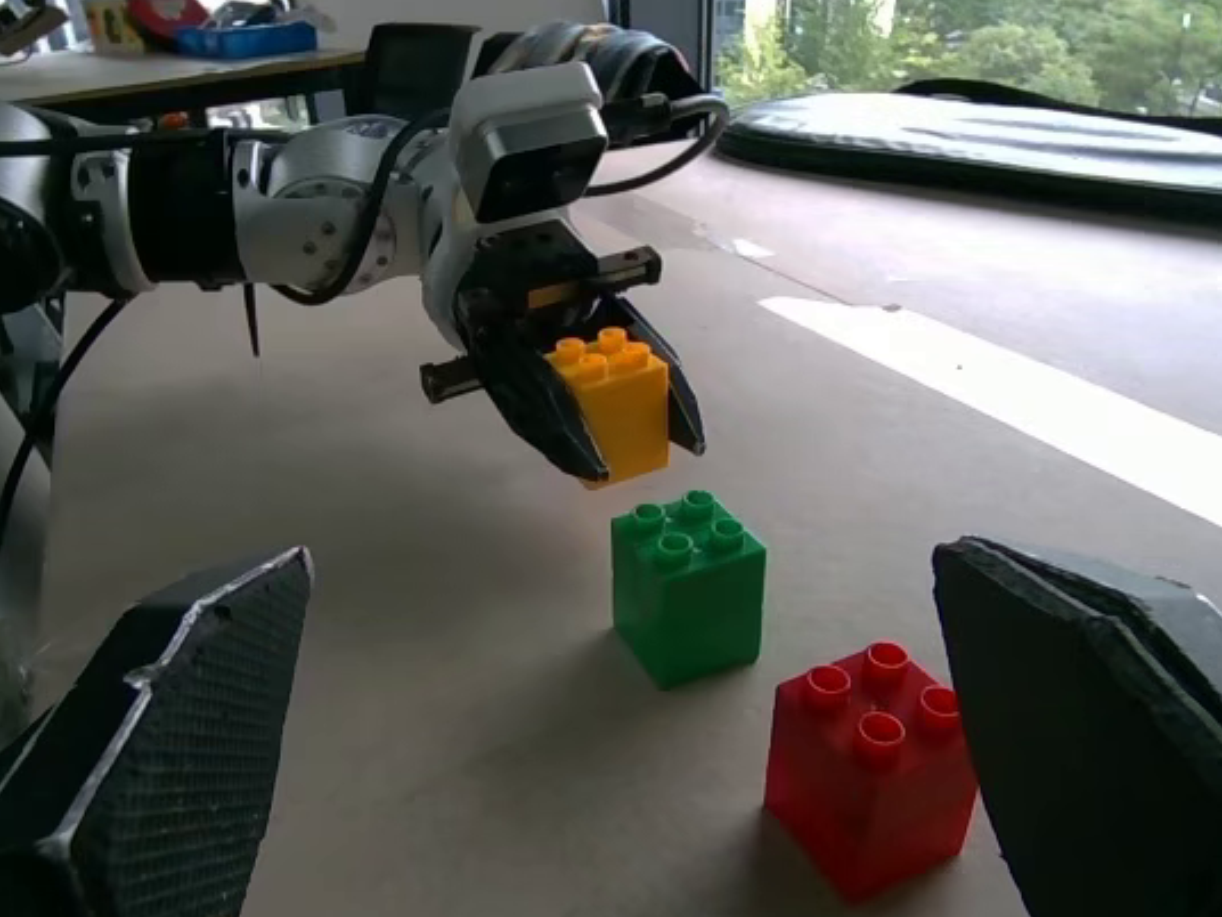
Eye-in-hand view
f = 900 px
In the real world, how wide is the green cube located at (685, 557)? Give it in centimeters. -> 4.1 cm
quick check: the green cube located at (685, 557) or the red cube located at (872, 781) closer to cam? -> the red cube
